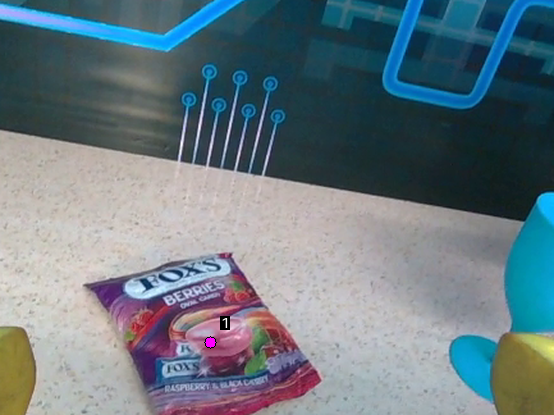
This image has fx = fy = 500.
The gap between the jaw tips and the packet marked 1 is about 11.6 in.
